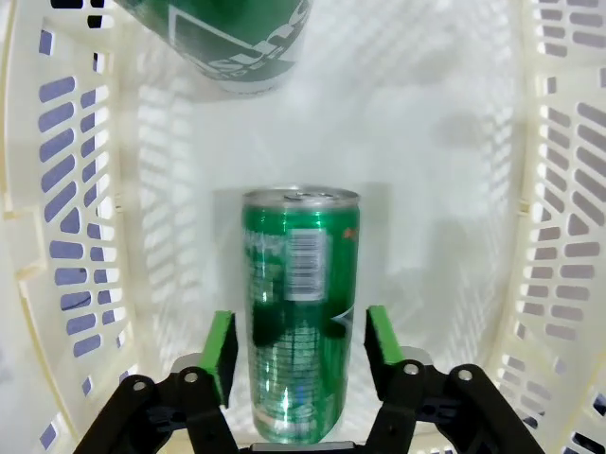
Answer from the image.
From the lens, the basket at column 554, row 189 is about 15 cm away.
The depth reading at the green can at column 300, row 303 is 13 cm.
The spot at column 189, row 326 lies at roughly 19 cm from the camera.
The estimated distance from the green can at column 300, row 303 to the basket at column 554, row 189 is 15 cm.
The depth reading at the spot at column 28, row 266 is 9 cm.
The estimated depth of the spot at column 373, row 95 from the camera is 16 cm.
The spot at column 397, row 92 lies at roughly 16 cm from the camera.
